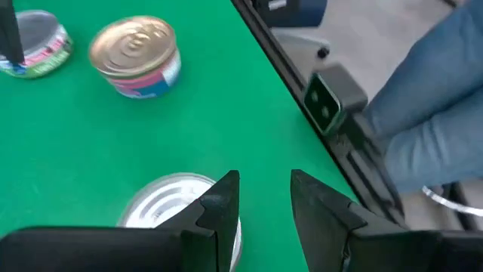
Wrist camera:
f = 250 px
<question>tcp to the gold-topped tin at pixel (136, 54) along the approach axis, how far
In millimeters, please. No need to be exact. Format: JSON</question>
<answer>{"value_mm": 152}</answer>
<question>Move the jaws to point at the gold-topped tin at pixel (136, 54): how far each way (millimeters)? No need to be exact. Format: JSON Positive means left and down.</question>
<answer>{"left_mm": 114, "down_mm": -51}</answer>
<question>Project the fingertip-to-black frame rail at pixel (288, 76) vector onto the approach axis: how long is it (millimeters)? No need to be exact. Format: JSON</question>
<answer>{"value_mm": 176}</answer>
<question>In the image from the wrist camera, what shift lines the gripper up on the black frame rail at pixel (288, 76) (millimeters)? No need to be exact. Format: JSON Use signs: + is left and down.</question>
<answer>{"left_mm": -38, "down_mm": -28}</answer>
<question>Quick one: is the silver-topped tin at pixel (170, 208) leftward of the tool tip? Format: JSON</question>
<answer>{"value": true}</answer>
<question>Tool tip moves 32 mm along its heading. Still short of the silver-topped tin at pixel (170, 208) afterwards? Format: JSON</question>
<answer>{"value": true}</answer>
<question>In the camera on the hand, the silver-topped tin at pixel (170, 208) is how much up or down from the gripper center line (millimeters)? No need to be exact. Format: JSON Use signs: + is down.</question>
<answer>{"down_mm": 48}</answer>
